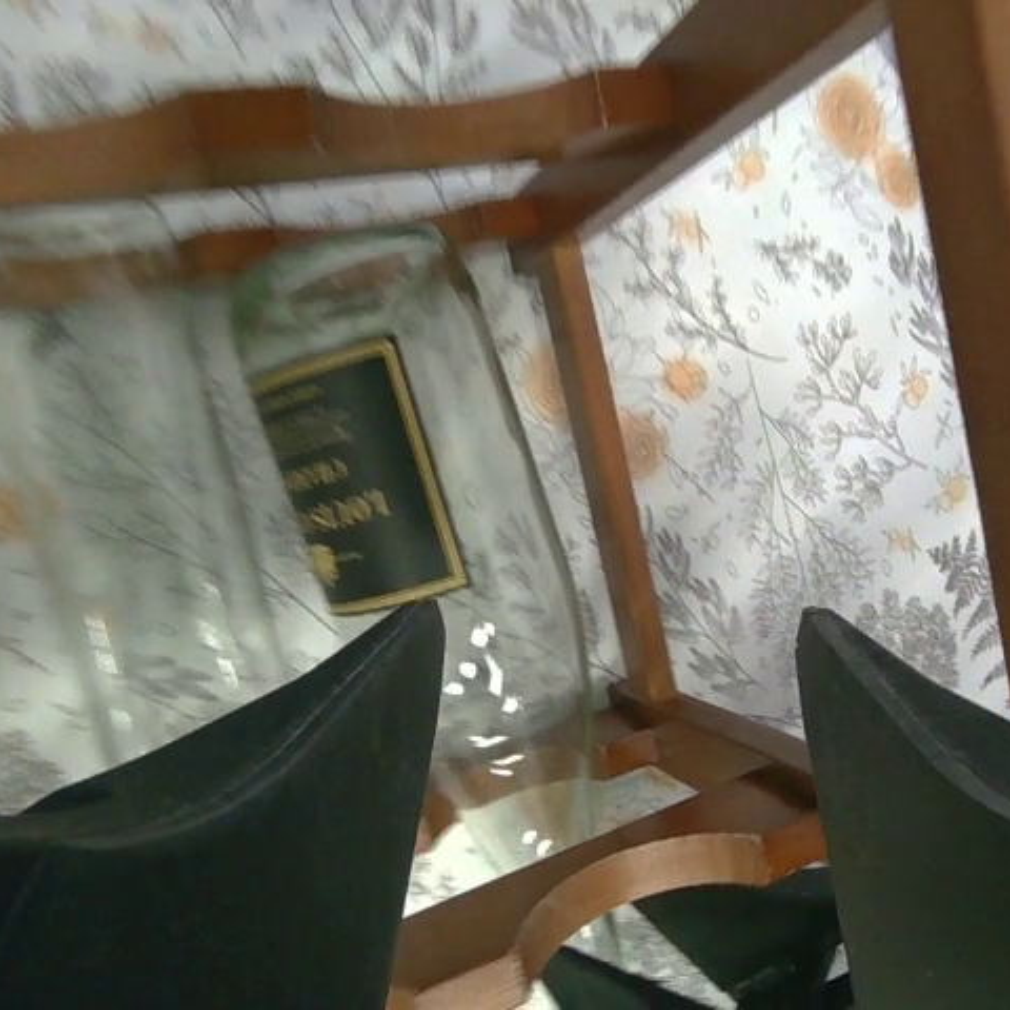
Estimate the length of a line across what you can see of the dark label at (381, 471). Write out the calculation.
Real span ≈ 4.8 cm
Edges: (290, 500), (433, 456)
Span in the image = √((433 - 290)² + (500 - 456)²) = 150 px
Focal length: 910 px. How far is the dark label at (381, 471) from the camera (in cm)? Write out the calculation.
Distance = focal length × real span / span in the image = 910 × 4.8 / 150 = 29.1 cm
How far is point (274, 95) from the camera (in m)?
0.197
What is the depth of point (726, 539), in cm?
41.7
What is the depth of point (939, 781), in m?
0.083
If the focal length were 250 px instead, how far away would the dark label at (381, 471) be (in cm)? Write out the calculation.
Distance = focal length × real span / span in the image = 250 × 4.8 / 150 = 8.0 cm
